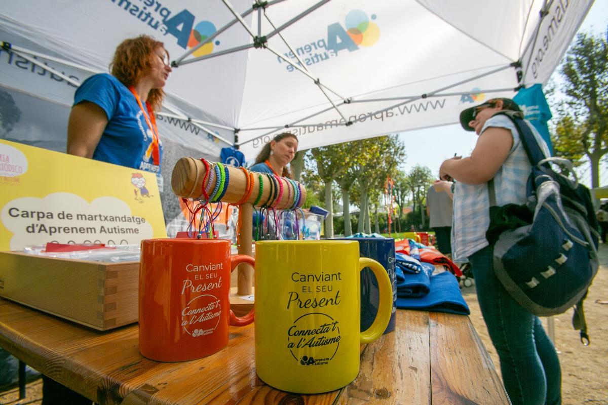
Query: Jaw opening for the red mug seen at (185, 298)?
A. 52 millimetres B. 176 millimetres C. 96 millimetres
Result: C
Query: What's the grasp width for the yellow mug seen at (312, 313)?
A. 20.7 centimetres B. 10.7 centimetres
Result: B
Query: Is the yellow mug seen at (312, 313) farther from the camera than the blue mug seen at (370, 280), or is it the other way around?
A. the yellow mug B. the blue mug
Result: B
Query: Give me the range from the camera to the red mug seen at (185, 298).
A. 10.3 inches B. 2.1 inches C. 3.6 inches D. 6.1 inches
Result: A
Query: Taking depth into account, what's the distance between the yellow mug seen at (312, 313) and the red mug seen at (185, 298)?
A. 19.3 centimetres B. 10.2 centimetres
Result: B
